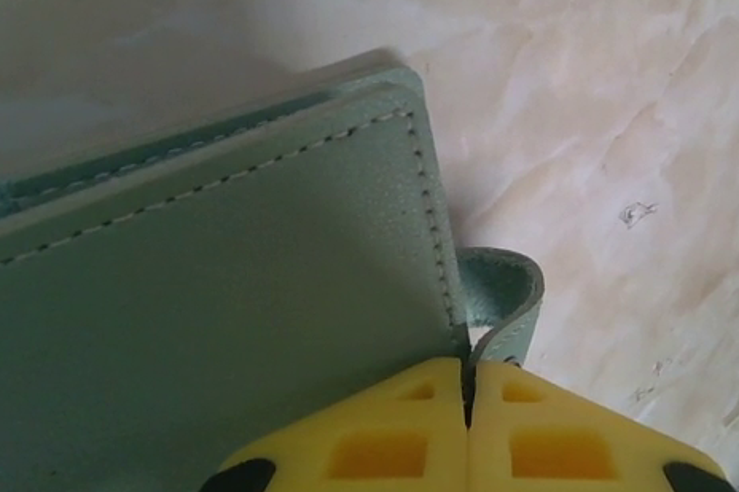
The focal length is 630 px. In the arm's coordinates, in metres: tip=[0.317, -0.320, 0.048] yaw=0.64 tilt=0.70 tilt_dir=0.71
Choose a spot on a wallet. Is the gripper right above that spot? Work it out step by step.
Wallet: at (179, 292)
Spot straight below the gripper: (358, 298)
Offset right in the picture ≈ -0.034 m
Offset up in the picture ≈ 0.029 m
Picture right, in the arm's axes = (cos(yaw), sin(yaw)) = (cos(0.64), sin(0.64)) = (0.802, 0.597)
Picture up, in the arm's axes = (-sin(yaw), cos(yaw)) = (-0.597, 0.802)
Move = offset right · picture right + offset up · picture up = -0.034 · (0.802, 0.597) + 0.029 · (-0.597, 0.802) = (-0.045, 0.003) m
Target = tip + move = (0.317, -0.320) + (-0.045, 0.003) = (0.272, -0.317) m
Distance to move = √((-0.045)² + 0.003²) = 0.045 m
Lined up (within 0.02 m)? 0.045 ≥ 0.02, so no
